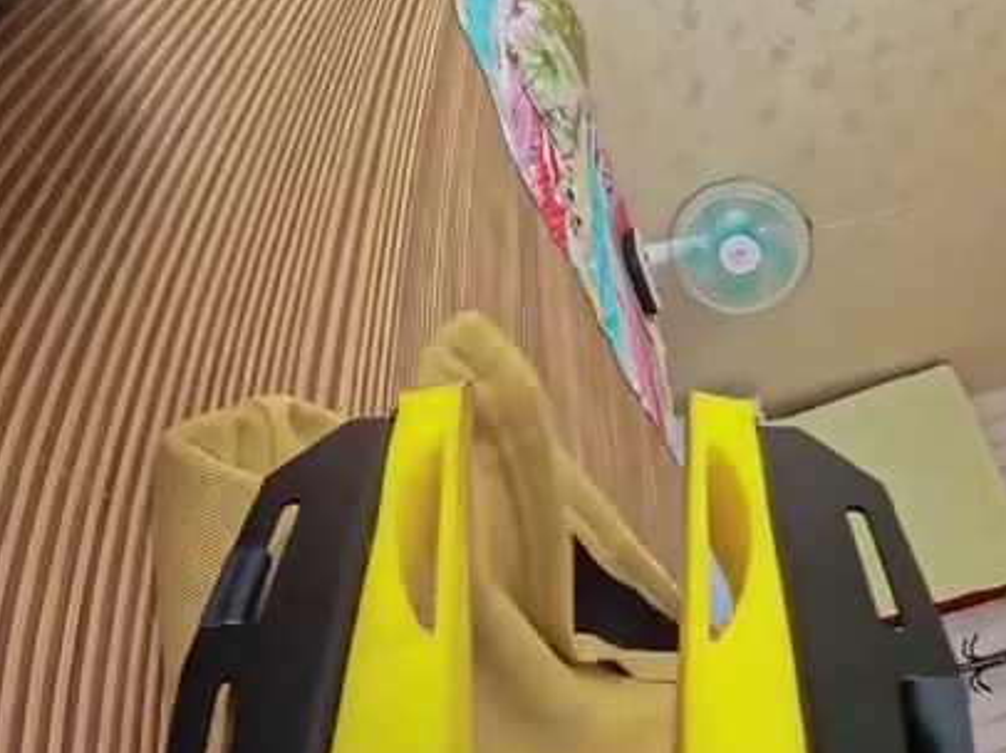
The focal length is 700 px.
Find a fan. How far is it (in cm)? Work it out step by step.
Position in the image: (739, 251)
Edge pixels: (685, 201), (788, 294)
Size in pixels = sqrt((788 - 685)^2 + (294 - 201)^2) = 139 px
True size: about 40.4 cm
Distance = focal length * true size / size in pixels = 700 * 40.4 / 139 = 203.5 cm
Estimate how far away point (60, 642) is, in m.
0.200
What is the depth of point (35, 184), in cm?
22.7
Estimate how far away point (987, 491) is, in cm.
273.1
